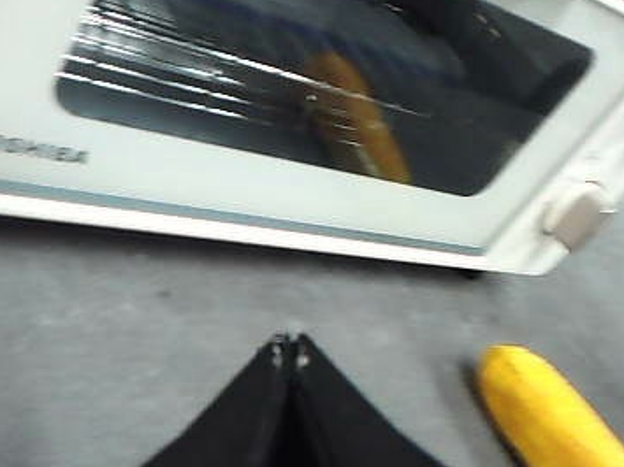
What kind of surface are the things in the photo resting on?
They are resting on a plain, flat grey surface.
If I'm looking through this camera, how far away is the spot @ (570, 431)?
35.5cm
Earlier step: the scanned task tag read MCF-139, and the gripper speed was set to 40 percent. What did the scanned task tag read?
MCF-139
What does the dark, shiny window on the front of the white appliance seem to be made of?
Glass or clear plastic
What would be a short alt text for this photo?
Gripper near a toaster oven and yellow object
